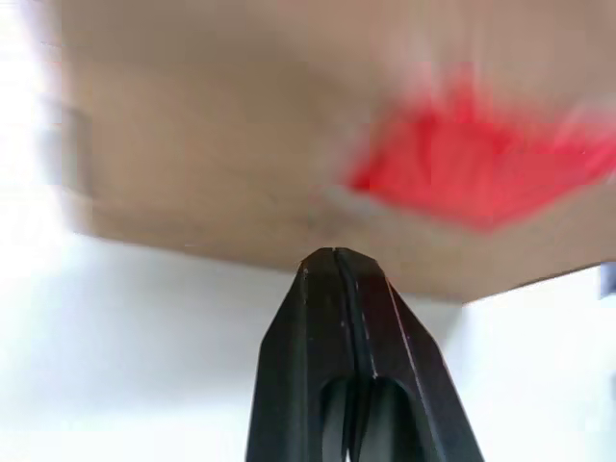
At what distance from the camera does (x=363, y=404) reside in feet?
0.197

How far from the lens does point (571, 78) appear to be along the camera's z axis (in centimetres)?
6.9

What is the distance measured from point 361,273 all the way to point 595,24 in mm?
56

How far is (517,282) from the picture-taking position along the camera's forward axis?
0.540 ft

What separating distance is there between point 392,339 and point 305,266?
2.5 cm

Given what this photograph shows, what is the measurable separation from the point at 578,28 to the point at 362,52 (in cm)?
3.3

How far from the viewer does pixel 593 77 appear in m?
0.069

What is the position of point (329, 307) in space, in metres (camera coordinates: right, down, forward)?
(0.004, 0.013, 0.067)

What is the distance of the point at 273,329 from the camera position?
67mm

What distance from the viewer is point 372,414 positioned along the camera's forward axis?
0.061 m

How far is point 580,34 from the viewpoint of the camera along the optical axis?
2.31 inches

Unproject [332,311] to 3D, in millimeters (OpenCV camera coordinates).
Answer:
(4, 14, 66)

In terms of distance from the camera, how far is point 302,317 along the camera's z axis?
6.5 centimetres

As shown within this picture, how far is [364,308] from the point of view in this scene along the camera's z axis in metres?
0.068

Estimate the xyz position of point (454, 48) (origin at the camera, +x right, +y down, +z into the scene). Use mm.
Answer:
(25, -32, 64)

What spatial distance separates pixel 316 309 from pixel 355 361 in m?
0.012
